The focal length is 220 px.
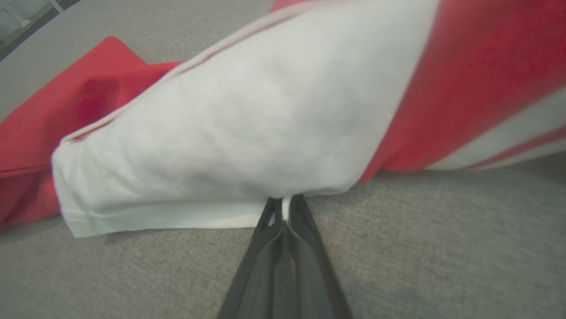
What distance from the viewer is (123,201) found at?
0.081 m

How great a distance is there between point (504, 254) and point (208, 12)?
278mm

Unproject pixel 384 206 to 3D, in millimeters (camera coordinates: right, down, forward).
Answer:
(44, 12, 94)

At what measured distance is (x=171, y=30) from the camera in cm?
20.9

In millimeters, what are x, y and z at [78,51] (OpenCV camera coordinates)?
(-249, -154, 252)

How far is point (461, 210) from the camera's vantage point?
86mm

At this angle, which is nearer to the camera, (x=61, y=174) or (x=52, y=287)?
(x=61, y=174)

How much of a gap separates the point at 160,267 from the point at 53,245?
0.091m

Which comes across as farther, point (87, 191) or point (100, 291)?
point (100, 291)

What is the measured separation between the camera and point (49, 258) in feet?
0.436

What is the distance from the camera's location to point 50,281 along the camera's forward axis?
126mm

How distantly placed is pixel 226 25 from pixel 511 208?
0.746 ft

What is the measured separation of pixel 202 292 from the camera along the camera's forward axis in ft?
0.325

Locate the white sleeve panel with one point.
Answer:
[230, 141]

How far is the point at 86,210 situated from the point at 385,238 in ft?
0.402

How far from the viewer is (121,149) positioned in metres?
0.072

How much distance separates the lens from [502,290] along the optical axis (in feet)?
0.242
